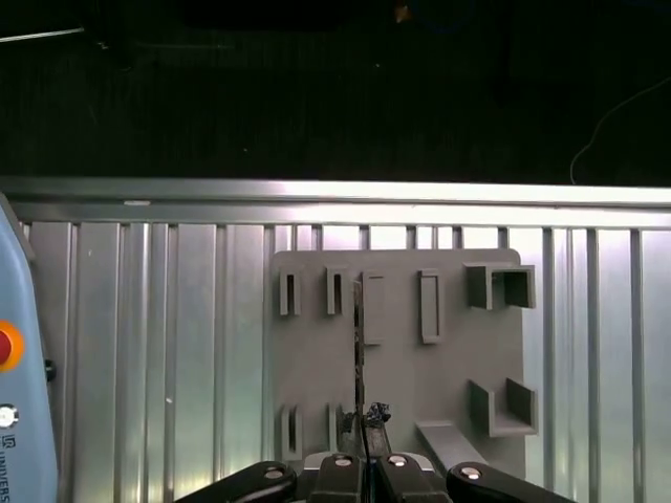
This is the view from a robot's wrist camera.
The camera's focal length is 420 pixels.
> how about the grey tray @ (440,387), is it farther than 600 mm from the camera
no
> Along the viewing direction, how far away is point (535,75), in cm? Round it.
118 cm
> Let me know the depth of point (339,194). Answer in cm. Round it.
35 cm
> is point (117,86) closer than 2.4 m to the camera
yes
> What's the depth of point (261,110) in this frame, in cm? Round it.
113 cm
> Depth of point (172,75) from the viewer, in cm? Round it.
112 cm
